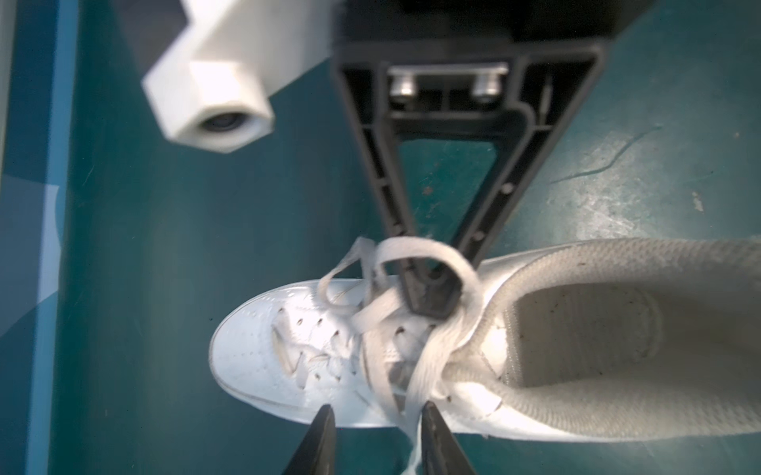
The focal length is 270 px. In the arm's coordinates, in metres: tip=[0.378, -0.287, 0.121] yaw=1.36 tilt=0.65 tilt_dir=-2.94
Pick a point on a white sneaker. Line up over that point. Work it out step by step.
White sneaker: at (646, 343)
Going straight down, the gripper lands at: (387, 392)
Offset right in the picture ~ 0.127 m
Offset up in the picture ~ 0.015 m
Picture right, in the arm's axes = (cos(yaw), sin(yaw)) = (cos(1.36), sin(1.36)) = (0.209, 0.978)
Picture up, in the arm's axes = (-sin(yaw), cos(yaw)) = (-0.978, 0.209)
Move = offset right * picture right + offset up * picture up = 0.127 * (0.209, 0.978) + 0.015 * (-0.978, 0.209) = (0.012, 0.127) m
Goal = tip + move = (0.378, -0.287) + (0.012, 0.127) = (0.390, -0.160) m
Distance to move = sqrt(0.012**2 + 0.127**2) = 0.128 m
Lined up before moving (within 0.02 m)? 0.128 >= 0.02, so no
